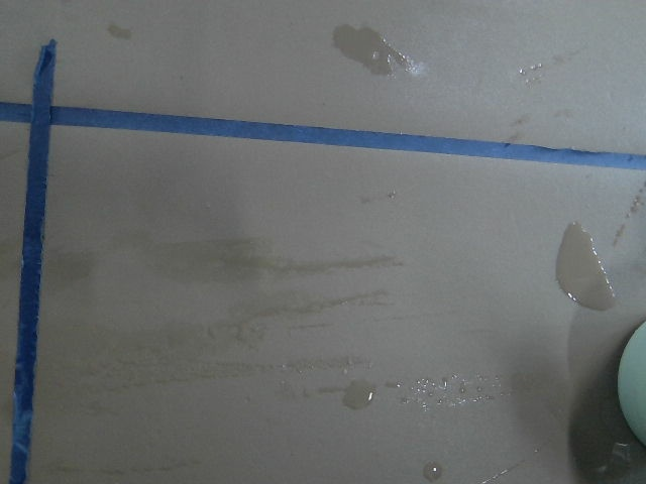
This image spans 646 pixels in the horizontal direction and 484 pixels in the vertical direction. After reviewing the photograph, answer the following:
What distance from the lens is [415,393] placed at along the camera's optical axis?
28.0cm

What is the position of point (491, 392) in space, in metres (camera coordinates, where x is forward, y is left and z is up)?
(0.288, -0.103, -0.091)

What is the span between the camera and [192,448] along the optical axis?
258mm

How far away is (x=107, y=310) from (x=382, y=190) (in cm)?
16.8

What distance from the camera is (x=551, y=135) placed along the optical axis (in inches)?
11.77

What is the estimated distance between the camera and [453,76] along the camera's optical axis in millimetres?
289

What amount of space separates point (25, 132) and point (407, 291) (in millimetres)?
228

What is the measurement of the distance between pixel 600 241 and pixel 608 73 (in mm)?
111

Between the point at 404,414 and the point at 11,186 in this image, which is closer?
the point at 11,186

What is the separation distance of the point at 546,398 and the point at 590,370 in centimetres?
3.6

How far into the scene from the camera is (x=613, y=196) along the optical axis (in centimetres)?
30.5

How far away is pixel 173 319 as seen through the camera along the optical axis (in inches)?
10.18

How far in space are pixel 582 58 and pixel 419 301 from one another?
192mm

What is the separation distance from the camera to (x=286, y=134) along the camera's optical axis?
10.68 inches

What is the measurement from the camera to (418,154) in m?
0.284

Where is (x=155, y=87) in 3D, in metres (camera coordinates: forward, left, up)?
(0.260, 0.093, 0.087)

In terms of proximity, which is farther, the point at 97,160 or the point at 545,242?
the point at 545,242

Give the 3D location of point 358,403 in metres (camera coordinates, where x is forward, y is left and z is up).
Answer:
(0.274, -0.021, -0.093)

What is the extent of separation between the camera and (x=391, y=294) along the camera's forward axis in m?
0.279

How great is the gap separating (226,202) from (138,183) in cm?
4.8

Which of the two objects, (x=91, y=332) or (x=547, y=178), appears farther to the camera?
(x=547, y=178)
